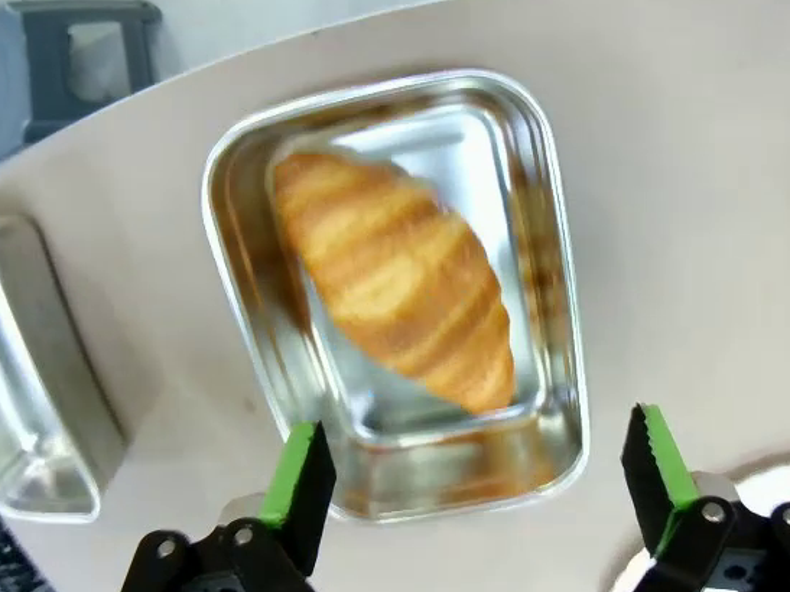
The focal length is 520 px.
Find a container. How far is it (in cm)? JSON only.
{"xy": [464, 130], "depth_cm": 21.9}
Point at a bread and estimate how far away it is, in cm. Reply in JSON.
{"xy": [403, 277], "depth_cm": 19.6}
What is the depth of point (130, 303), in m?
0.251
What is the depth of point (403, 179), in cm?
20.7
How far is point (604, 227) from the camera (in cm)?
23.9
